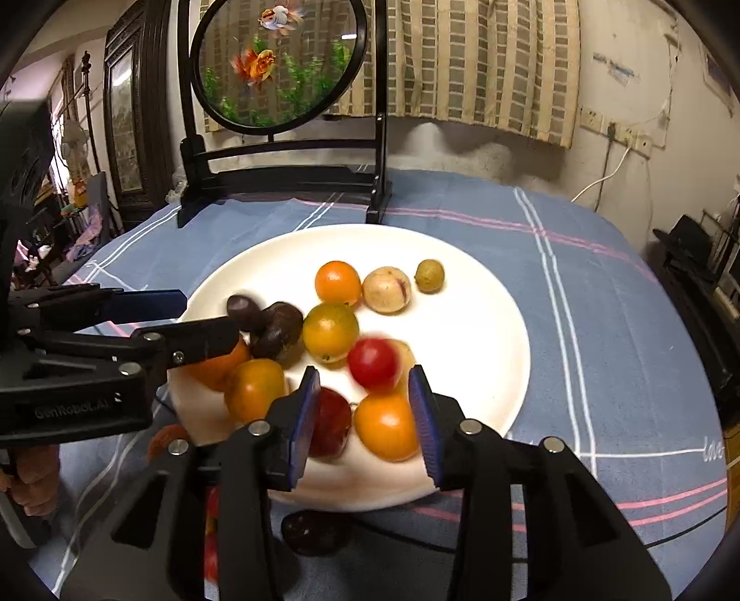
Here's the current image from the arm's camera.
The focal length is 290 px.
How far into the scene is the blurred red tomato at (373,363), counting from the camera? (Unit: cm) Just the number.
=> 13.8
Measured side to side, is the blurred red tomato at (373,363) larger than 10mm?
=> Yes.
